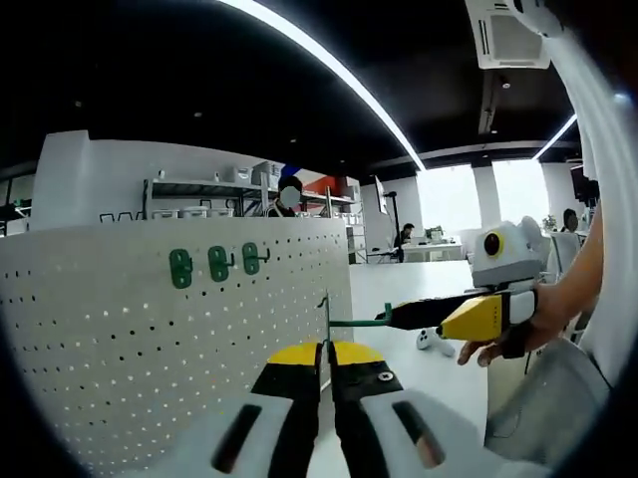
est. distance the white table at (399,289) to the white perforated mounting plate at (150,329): 115 centimeters
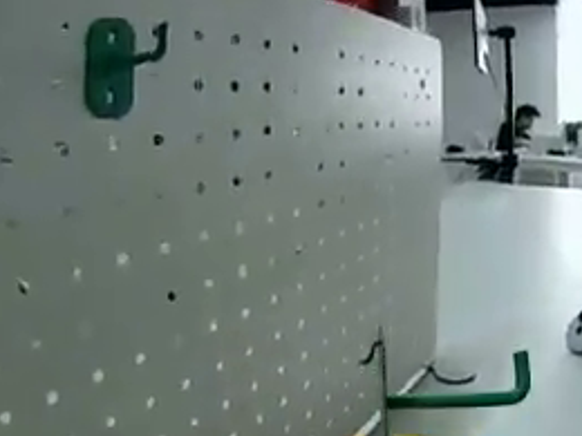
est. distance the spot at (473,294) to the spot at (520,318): 12 centimeters
